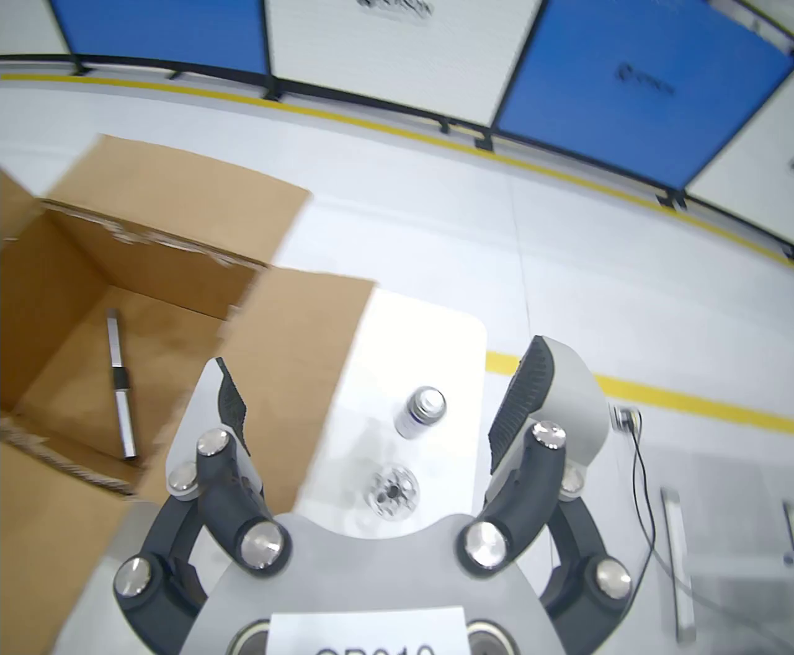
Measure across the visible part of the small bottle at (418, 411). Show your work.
Actual span ≈ 4.0 cm
Edge pixels: (407, 400), (432, 425)
Span in pixels = √((432 - 407)² + (425 - 400)²) = 35 px
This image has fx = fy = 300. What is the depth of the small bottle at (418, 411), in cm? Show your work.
Distance from the camera = focal length × actual span / span in pixels = 300 × 4.0 / 35 = 34.3 cm
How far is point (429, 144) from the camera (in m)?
1.90
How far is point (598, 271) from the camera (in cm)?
157.6
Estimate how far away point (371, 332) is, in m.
0.48
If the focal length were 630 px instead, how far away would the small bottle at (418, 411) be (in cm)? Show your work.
Distance from the camera = focal length × actual span / span in pixels = 630 × 4.0 / 35 = 72.0 cm
